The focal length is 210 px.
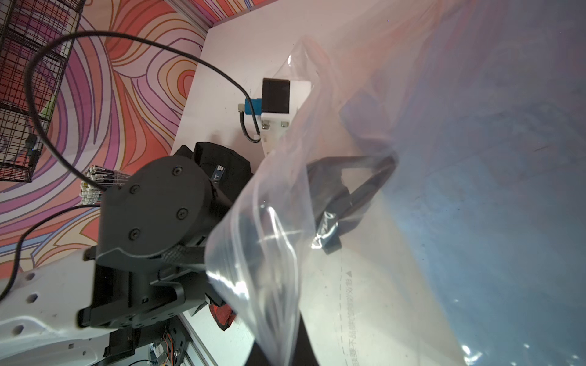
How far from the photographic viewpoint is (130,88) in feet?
1.983

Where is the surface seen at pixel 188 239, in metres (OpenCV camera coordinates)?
(-0.056, 0.031, 0.119)

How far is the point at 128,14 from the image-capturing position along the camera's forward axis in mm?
567

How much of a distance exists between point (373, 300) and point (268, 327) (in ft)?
0.738

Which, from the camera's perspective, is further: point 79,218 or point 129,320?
point 79,218

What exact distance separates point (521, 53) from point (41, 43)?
2.642ft

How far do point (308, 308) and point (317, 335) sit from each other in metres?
0.032

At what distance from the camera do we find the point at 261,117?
19.7 cm

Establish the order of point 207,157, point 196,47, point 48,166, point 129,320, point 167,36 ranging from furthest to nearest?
point 196,47, point 167,36, point 48,166, point 207,157, point 129,320

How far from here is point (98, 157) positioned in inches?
22.98

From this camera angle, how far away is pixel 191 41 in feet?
2.291

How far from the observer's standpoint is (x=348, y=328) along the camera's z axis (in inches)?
10.01

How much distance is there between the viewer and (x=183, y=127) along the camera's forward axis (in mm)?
630

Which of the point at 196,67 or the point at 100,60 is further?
the point at 196,67

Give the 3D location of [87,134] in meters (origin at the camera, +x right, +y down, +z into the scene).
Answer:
(-0.535, -0.124, 0.556)

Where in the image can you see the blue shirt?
(475, 189)

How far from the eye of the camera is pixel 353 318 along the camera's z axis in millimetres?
253

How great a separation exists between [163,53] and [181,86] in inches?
3.82
